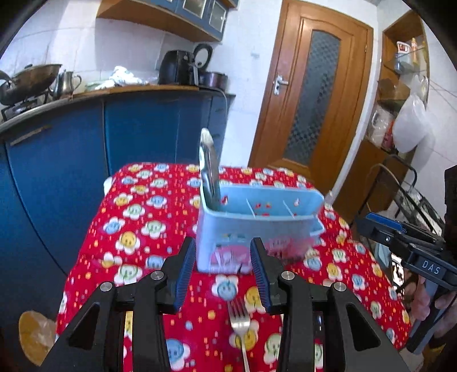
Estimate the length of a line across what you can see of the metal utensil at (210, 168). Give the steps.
Physical size ≈ 2.2 cm
Edges: (200, 169), (218, 168)
Apparent size = √((218 - 200)² + (169 - 168)²) = 18 px
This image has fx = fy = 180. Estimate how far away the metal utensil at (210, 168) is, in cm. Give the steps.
Depth = focal length × physical size / apparent size = 180 × 2.2 / 18 = 22.0 cm
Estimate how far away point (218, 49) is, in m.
1.222
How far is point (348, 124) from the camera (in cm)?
113.9
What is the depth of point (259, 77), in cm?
125.5
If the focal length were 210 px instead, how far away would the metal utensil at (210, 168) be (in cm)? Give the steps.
Depth = focal length × physical size / apparent size = 210 × 2.2 / 18 = 25.7 cm
